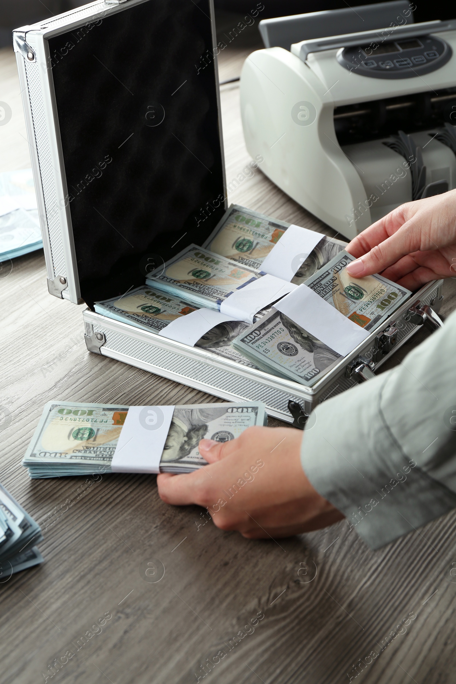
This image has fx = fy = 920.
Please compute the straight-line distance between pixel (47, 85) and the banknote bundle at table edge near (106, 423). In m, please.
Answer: Estimated: 0.21 m.
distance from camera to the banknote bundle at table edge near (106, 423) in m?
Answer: I'd say 0.58 m.
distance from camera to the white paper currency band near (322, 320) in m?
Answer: Estimated at 0.63 m.
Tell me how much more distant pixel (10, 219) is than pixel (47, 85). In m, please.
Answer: Pixel (10, 219) is 0.24 m farther back.
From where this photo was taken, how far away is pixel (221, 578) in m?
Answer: The camera is 0.51 m from pixel (221, 578).
